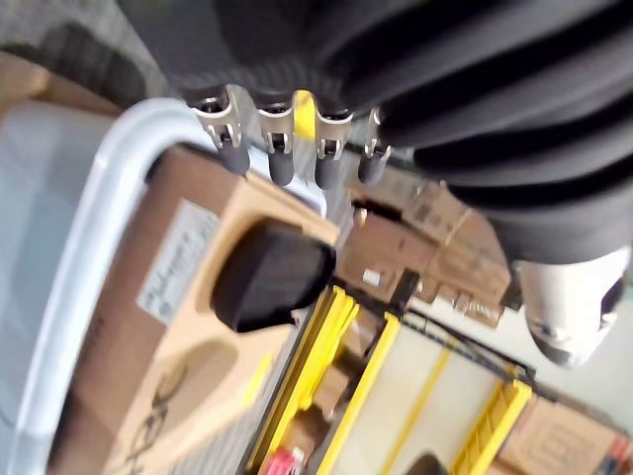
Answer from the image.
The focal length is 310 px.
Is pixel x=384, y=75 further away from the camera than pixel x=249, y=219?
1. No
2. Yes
1. No
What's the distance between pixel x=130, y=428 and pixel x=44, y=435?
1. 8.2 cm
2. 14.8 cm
1. 8.2 cm
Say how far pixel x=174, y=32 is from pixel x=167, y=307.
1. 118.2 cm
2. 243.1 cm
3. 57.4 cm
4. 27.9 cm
4. 27.9 cm
